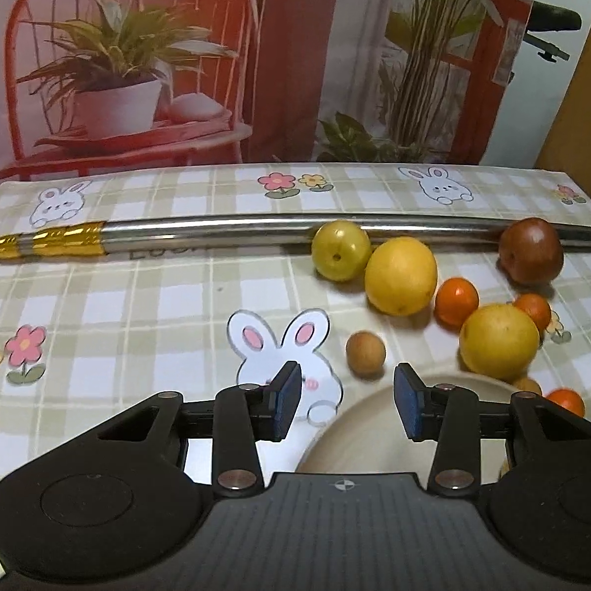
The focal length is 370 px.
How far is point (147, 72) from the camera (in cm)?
42.0
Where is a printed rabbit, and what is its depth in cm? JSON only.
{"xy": [281, 349], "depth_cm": 24.9}
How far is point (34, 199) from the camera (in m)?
0.314
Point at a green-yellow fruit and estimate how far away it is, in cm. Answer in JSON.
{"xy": [341, 250], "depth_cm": 27.4}
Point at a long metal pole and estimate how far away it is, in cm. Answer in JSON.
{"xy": [234, 233], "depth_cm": 29.4}
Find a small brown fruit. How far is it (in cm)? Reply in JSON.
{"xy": [365, 354], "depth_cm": 23.4}
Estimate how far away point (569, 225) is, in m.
0.387
